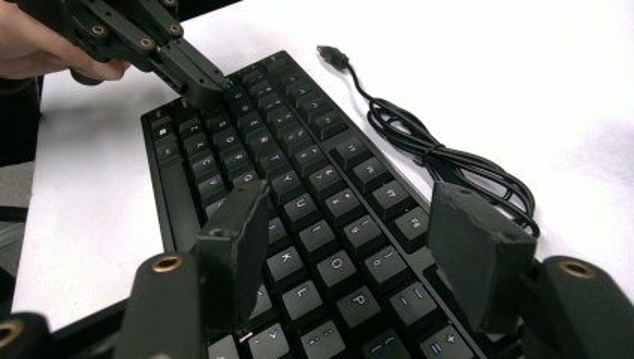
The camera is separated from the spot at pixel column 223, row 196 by 181 millimeters.
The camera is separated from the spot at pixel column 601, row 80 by 212 millimeters.
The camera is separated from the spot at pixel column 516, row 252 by 66 millimeters.
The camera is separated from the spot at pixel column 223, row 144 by 208 millimeters.
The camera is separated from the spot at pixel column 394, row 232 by 149 millimeters.
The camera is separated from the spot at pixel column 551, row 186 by 171 millimeters.
